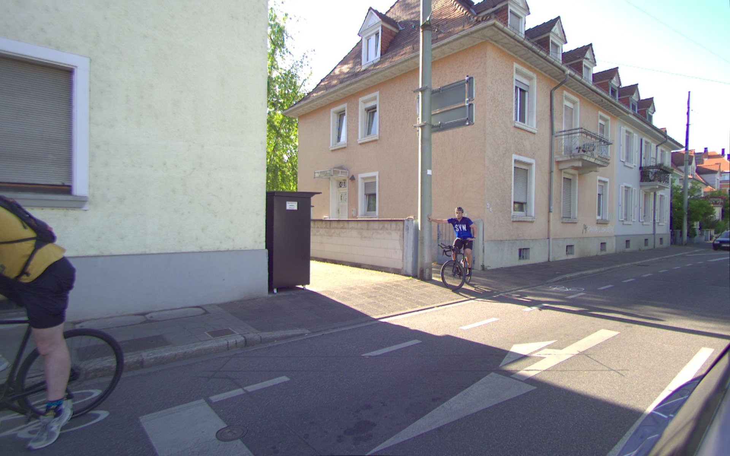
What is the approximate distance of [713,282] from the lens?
10318mm

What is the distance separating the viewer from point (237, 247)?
688 centimetres

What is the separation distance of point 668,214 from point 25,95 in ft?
115

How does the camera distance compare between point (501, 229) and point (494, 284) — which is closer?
point (494, 284)

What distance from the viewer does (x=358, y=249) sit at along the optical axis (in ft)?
38.1

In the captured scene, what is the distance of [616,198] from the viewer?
20.2 metres

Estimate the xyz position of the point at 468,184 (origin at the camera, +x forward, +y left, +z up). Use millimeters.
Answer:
(12614, -3623, 1261)

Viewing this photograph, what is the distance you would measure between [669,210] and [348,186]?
25.2m

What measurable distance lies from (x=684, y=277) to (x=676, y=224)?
2635 centimetres

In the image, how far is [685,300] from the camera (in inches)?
309

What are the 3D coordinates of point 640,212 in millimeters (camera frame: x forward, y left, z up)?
(22882, -16995, 647)

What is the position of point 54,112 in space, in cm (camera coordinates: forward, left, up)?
(529, 428, 151)

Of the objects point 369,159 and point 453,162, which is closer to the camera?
point 453,162

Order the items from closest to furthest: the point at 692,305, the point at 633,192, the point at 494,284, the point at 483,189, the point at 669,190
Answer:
the point at 692,305 < the point at 494,284 < the point at 483,189 < the point at 633,192 < the point at 669,190

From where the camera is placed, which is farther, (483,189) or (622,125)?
(622,125)

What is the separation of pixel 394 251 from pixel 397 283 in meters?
1.73

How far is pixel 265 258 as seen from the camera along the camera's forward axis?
7.16 metres

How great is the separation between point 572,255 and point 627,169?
891cm

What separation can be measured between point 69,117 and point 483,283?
8.85 metres

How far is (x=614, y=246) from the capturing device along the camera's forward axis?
65.2ft

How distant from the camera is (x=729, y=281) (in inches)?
413

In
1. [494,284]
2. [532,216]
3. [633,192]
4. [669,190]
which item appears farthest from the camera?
[669,190]

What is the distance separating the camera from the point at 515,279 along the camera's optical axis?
1033cm
